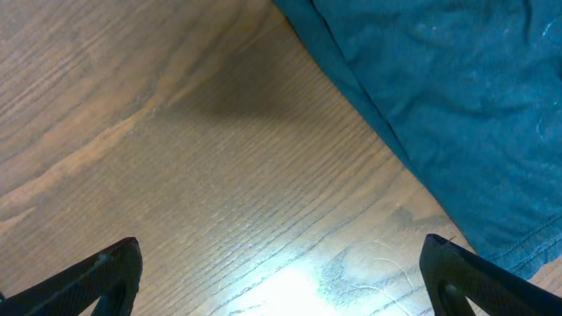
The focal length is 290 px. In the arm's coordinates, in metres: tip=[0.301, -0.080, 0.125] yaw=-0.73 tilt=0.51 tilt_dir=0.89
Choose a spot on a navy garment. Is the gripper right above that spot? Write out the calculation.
Navy garment: pixel (443, 66)
Where the gripper would land: (284, 213)
Offset right in the picture ≈ 0.128 m
Offset up in the picture ≈ 0.119 m
Picture right, in the arm's axes = (cos(yaw), sin(yaw)) = (cos(-0.73), sin(-0.73)) = (0.745, -0.667)
Picture up, in the arm's axes = (-sin(yaw), cos(yaw)) = (0.667, 0.745)
Move = offset right * picture right + offset up * picture up = 0.128 * (0.745, -0.667) + 0.119 * (0.667, 0.745) = (0.175, 0.003) m
Goal = tip + move = (0.301, -0.080) + (0.175, 0.003) = (0.476, -0.077) m
Distance to move = sqrt(0.175^2 + 0.003^2) = 0.175 m
Lined up (within 0.02 m)? 0.175 >= 0.02, so no
